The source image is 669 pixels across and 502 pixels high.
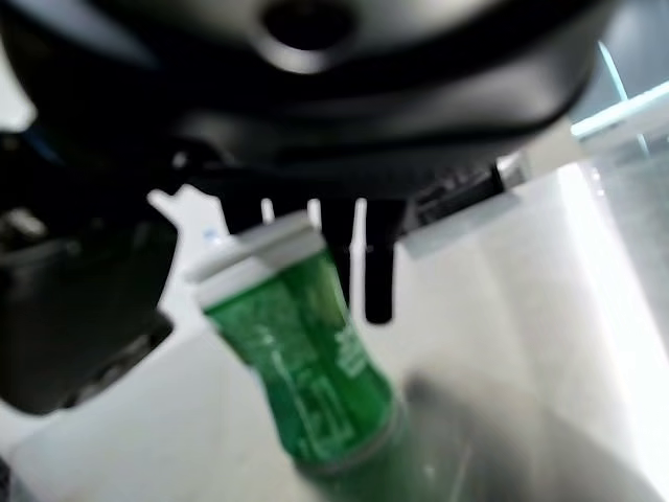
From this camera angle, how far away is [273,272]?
90 millimetres

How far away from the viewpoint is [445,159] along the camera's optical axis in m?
0.058

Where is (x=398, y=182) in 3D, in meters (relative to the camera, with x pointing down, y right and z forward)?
(-0.017, 0.014, 0.068)

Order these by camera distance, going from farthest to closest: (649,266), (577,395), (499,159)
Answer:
(649,266)
(577,395)
(499,159)

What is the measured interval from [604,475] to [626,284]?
0.290 ft

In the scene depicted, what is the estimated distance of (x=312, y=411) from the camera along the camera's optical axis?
0.101 metres

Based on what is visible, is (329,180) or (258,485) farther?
(258,485)

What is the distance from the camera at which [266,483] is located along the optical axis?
129 millimetres

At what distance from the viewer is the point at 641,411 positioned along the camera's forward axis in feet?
0.252

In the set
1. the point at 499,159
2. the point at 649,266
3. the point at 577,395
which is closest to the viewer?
the point at 499,159

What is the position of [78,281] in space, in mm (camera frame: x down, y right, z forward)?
(4, -49, 61)

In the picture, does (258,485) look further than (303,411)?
Yes

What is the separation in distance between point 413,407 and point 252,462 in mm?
84

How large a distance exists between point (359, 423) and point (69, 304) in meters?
0.084

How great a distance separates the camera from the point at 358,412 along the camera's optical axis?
0.334 ft

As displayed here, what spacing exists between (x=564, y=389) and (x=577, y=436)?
1.9 cm

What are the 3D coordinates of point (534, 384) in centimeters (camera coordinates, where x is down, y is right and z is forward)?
(4.1, 6.7, 10.6)

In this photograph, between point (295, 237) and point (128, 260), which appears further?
point (295, 237)

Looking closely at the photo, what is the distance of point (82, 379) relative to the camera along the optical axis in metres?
0.074

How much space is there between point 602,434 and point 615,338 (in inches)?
1.60

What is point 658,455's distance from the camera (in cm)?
6.6

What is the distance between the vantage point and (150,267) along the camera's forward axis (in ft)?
0.231
